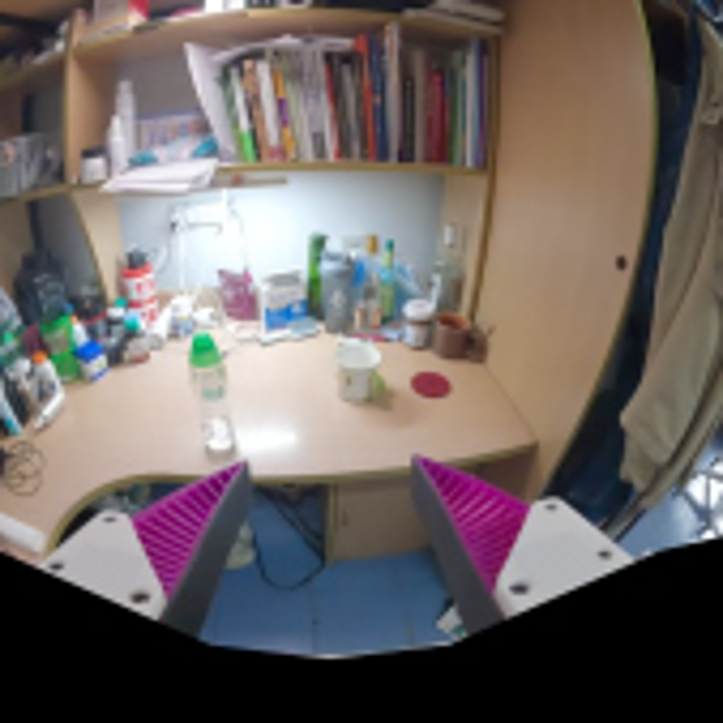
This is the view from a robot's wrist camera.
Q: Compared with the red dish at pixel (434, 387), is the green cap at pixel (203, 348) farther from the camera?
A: No
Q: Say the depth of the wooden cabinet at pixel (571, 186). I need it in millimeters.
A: 525 mm
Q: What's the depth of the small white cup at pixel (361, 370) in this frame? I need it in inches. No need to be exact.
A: 29 in
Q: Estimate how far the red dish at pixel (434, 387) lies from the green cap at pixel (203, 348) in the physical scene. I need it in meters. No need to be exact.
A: 0.52 m
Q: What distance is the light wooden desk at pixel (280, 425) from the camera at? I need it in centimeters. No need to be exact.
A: 72 cm
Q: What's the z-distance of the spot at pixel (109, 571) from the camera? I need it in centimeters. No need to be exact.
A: 7 cm
